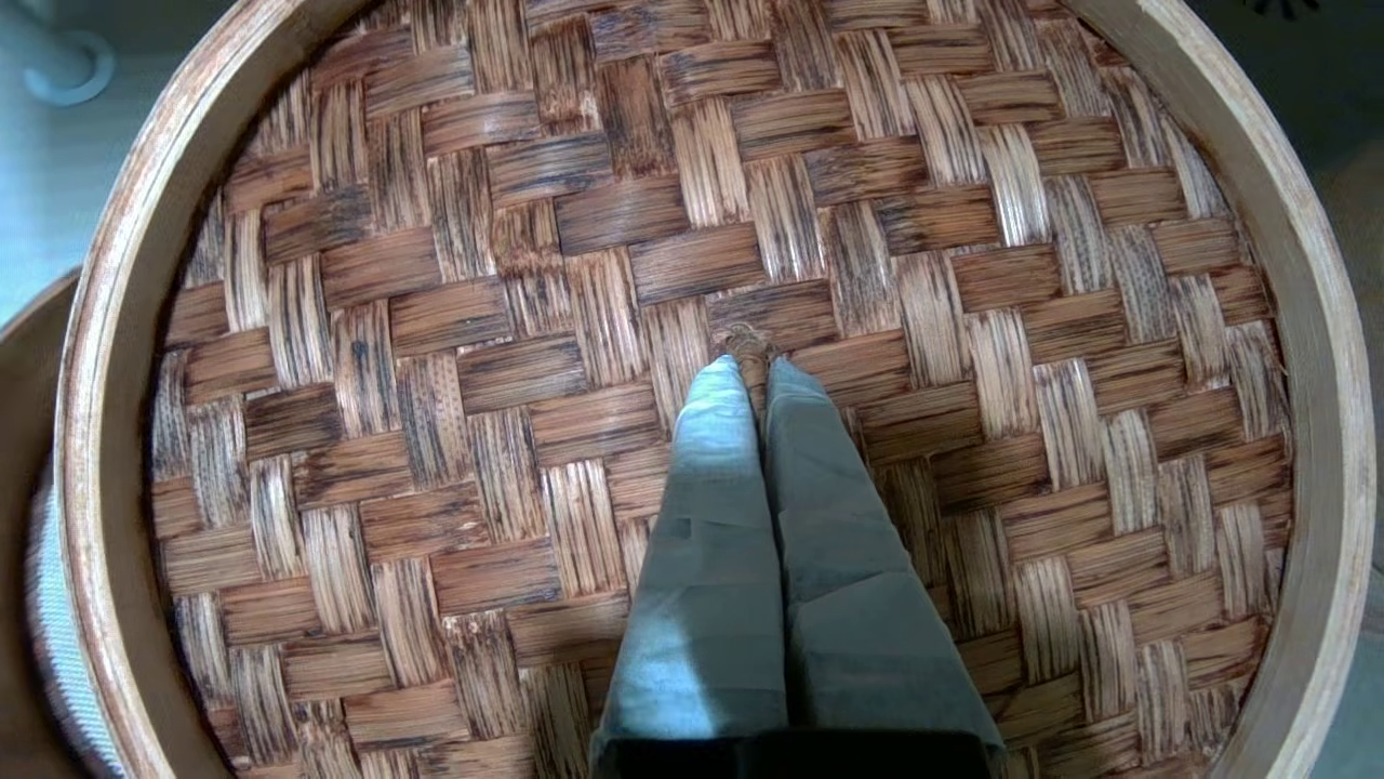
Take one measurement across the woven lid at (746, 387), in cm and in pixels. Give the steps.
Physical size ≈ 27.7 cm
Edge pixels: (157, 387), (1283, 387)
Size in pixels = 1283 - 157 = 1126 px
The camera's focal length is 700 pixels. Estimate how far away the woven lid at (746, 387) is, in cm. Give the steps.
Depth = focal length · physical size / size in pixels = 700 · 27.7 / 1126 = 17.2 cm
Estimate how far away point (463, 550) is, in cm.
16.6
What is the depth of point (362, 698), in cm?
16.6
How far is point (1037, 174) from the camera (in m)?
0.174
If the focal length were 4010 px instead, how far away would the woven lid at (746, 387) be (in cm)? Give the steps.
Depth = focal length · physical size / size in pixels = 4010 · 27.7 / 1126 = 98.6 cm
